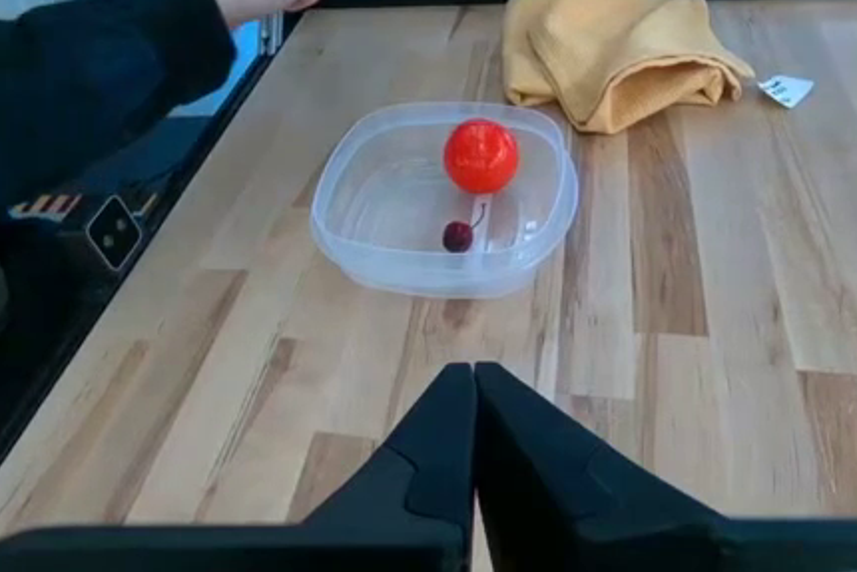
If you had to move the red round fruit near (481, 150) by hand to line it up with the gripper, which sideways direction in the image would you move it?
left
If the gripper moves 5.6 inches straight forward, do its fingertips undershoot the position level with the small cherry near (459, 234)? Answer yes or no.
yes
